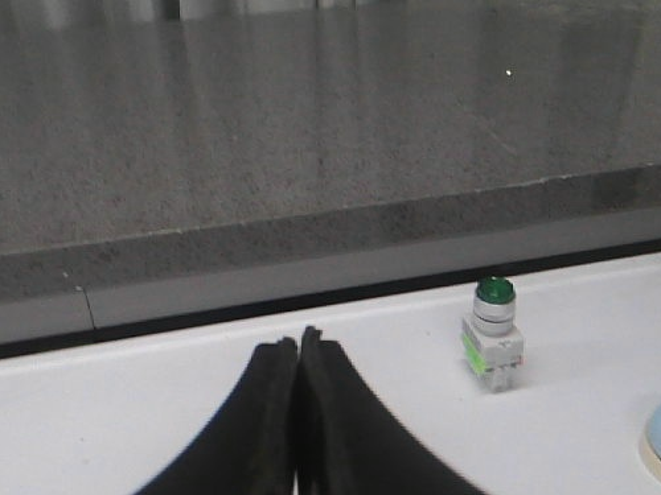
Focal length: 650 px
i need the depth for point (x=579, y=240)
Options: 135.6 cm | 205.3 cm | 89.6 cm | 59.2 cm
59.2 cm

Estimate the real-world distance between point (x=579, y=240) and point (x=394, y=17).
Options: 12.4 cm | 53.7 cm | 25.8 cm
53.7 cm

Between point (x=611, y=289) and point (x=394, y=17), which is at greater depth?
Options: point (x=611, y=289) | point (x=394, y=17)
point (x=394, y=17)

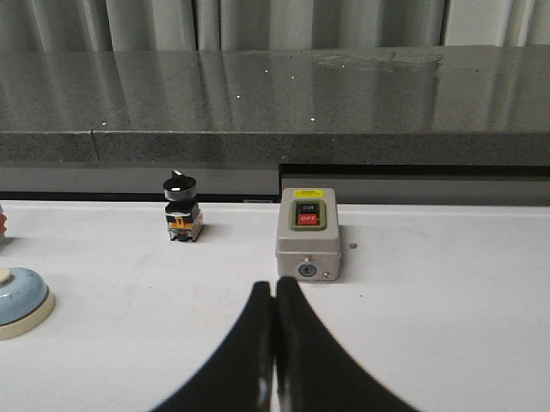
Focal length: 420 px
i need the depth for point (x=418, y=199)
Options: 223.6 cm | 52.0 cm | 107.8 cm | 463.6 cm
52.0 cm

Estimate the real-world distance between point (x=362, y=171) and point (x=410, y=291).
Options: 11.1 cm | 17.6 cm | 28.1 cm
17.6 cm

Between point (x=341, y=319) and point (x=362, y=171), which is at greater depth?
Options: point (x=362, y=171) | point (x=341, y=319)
point (x=362, y=171)

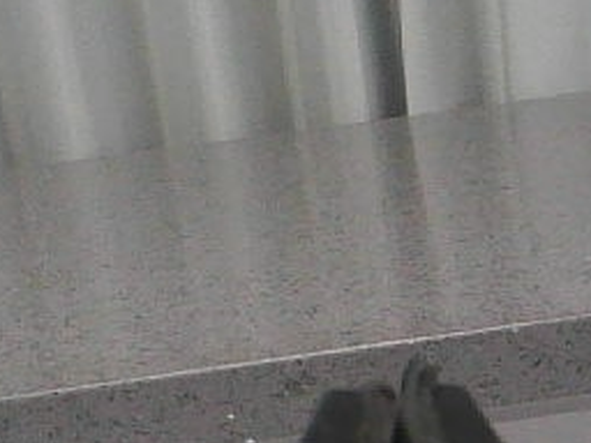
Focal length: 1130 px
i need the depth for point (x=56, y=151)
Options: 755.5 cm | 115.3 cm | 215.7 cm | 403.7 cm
115.3 cm

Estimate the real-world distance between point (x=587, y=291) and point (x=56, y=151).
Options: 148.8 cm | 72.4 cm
72.4 cm

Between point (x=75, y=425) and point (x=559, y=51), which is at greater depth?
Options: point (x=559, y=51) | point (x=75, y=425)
point (x=559, y=51)

